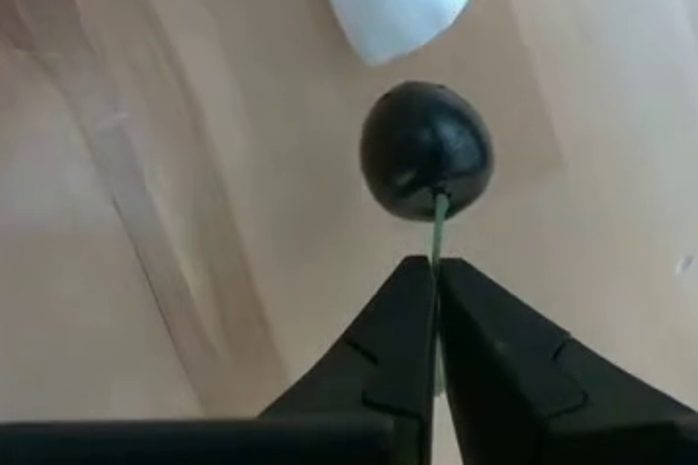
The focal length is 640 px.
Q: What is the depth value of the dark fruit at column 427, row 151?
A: ~12 centimetres
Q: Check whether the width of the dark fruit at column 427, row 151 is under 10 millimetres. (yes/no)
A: no
